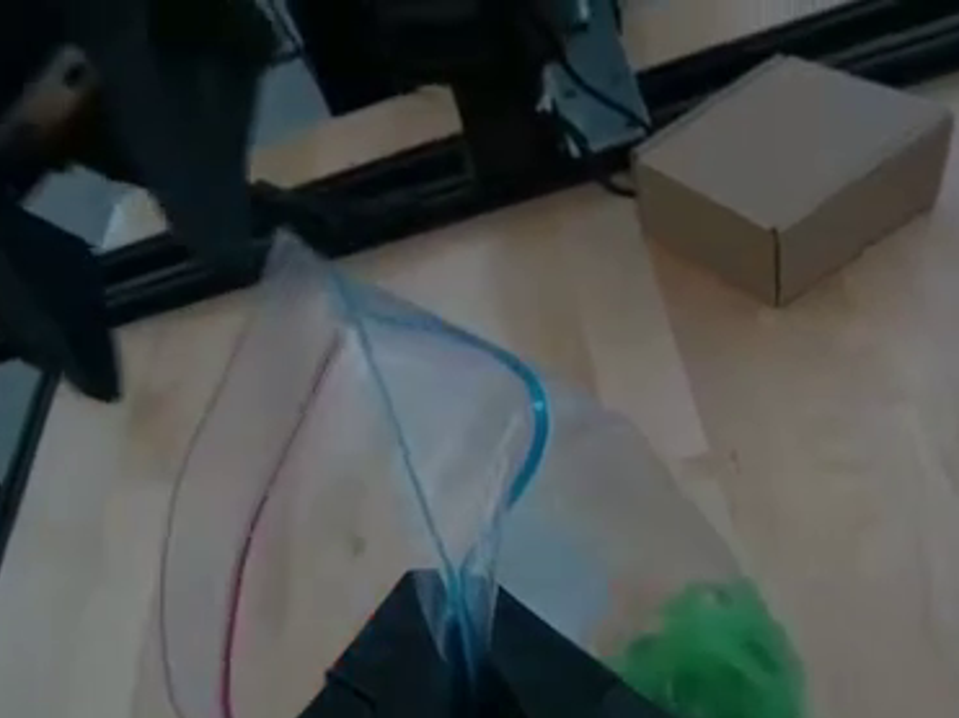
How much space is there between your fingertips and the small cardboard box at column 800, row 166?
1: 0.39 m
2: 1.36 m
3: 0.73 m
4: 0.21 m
1

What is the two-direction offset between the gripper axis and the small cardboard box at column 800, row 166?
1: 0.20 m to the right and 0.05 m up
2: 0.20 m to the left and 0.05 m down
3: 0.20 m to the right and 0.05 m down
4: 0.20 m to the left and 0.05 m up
1

